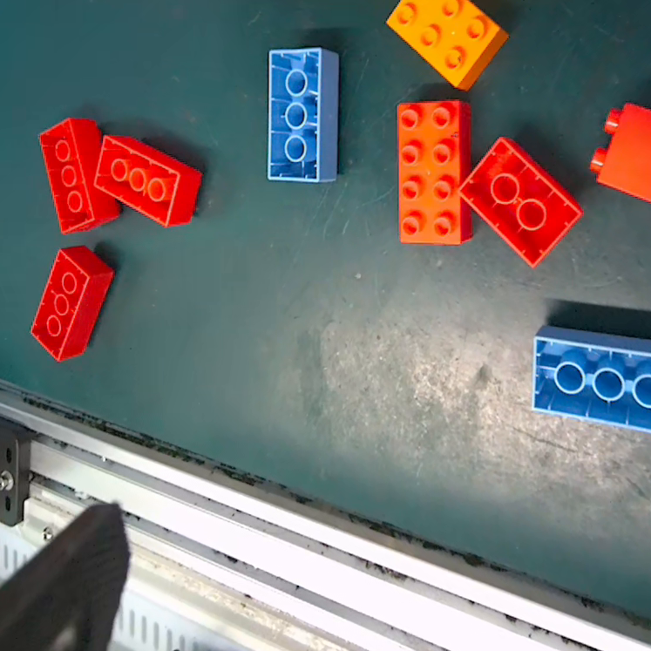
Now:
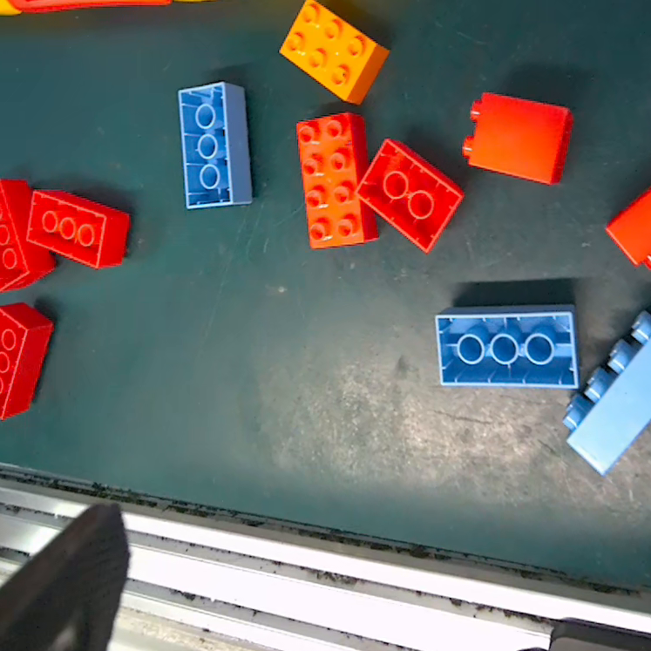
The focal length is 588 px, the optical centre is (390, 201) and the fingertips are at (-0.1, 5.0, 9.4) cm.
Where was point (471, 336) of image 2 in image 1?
[572, 364]
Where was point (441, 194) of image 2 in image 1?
[556, 207]
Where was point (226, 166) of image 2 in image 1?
[314, 140]
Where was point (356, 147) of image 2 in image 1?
[461, 139]
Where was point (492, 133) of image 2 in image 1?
[629, 150]
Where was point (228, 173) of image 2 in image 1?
[316, 148]
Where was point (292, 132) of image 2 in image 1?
[390, 111]
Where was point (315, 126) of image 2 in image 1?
[419, 111]
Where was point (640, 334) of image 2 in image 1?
out of view
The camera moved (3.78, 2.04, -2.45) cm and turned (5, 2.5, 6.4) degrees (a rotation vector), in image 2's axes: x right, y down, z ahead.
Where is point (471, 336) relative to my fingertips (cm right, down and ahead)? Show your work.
Same point in image 1: (572, 364)
Lens distortion: small
Without the rotation = (572, 364) rotated by (-5, -2.5, -6.4) degrees = (569, 398)
Parallax in x = 569 - 471 = 98 px
Pixels from centre = 569 - 390 = 179 px
Depth = (focal length * move right - pixels from centre * move ahead) / parallax = (588 * 3.78 - 179 * (-2.45)) / 98 = (2222.64 - (-438.55)) / 98 = 2661.19 / 98 = 27.2 cm
Right of the camera ~ 3.8 cm
Down from the camera ~ 5.8 cm
Offset = (right, down, depth) - fingertips = (3.8, 5.8, 27.2) - (-0.1, 5.0, 9.4) = (3.9, 0.8, 17.8) cm
Between the fingers? no
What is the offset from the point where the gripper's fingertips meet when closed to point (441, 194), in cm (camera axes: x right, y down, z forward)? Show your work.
Same point in image 1: (556, 207)
Lens distortion: small
Without the rotation = (556, 207) rotated by (-5, -2.5, -6.4) degrees = (532, 241)
Parallax in x = 532 - 441 = 91 px
Pixels from centre = 532 - 390 = 142 px
Depth = (focal length * move right - pixels from centre * move ahead) / parallax = (588 * 3.78 - 142 * (-2.45)) / 91 = (2222.64 - (-347.9)) / 91 = 2570.54 / 91 = 28.2 cm
Right of the camera = (x - centre x) * depth / focal length = (441 - 390) * 28.2 / 588 = 2.4 cm
Down from the camera = (y - centre y) * depth / focal length = (194 - 201) * 28.2 / 588 = -0.3 cm
Offset = (right, down, depth) - fingertips = (2.4, -0.3, 28.2) - (-0.1, 5.0, 9.4) = (2.5, -5.3, 18.8) cm
Between the fingers? no
